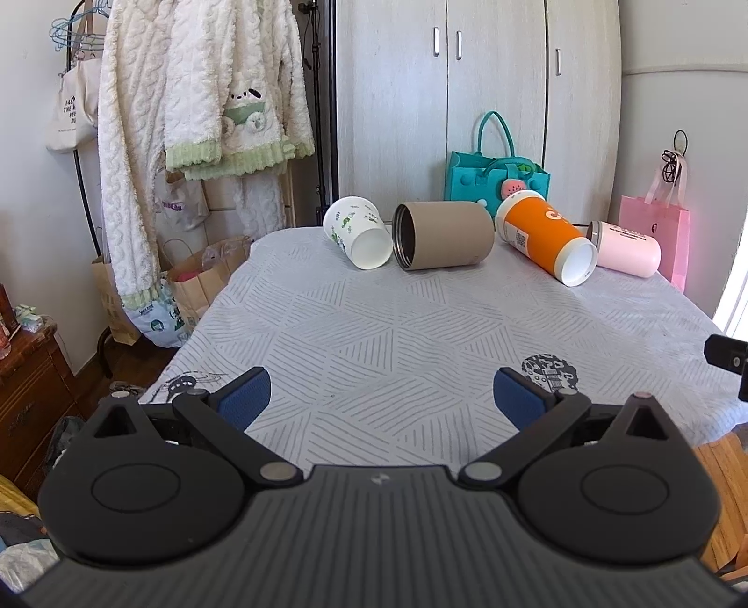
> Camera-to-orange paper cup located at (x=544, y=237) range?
roughly 37.2 centimetres
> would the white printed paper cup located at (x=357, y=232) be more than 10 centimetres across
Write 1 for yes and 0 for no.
0
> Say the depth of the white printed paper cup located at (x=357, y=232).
roughly 37.0 centimetres
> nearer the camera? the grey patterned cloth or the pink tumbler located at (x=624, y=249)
the grey patterned cloth
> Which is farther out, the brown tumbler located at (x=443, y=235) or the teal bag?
the teal bag
